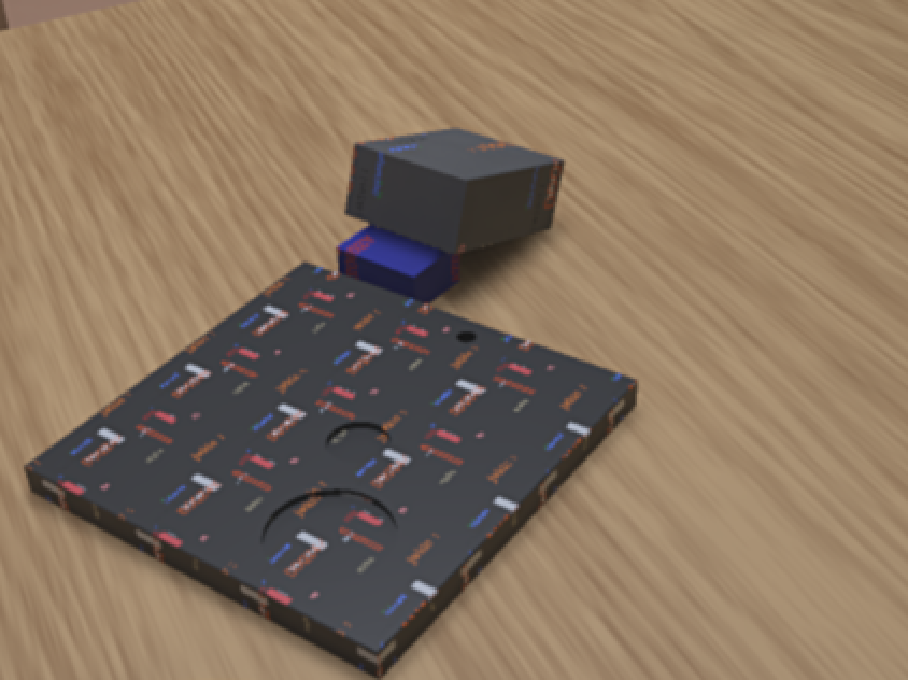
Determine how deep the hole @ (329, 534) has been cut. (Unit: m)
0.004
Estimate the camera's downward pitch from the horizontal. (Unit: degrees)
35
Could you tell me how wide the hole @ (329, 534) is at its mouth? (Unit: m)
0.052
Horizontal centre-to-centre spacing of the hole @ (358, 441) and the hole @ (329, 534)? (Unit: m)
0.056
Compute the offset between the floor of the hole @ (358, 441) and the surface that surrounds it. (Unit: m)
0.004
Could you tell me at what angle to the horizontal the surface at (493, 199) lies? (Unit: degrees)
90
